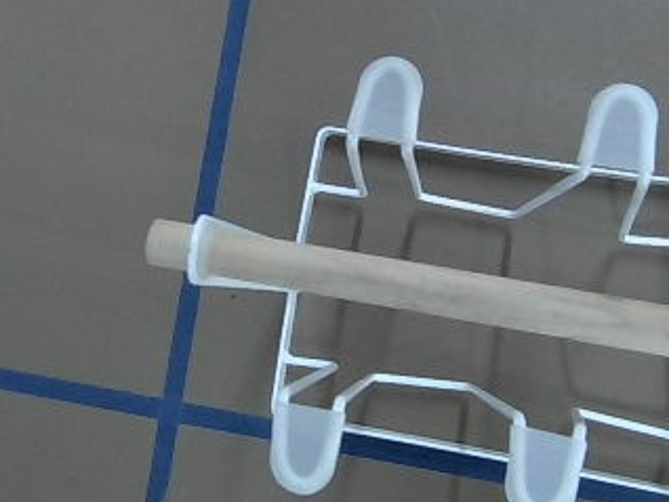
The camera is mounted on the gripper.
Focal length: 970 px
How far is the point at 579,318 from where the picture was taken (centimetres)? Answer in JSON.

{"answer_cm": 25.4}

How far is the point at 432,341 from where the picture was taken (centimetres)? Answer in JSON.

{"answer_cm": 43.1}

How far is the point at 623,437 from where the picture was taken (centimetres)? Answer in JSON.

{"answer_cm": 41.6}

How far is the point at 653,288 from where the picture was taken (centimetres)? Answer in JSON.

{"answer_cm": 41.8}

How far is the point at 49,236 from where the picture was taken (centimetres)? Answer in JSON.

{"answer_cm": 46.5}

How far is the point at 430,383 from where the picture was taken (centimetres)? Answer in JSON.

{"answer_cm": 42.3}

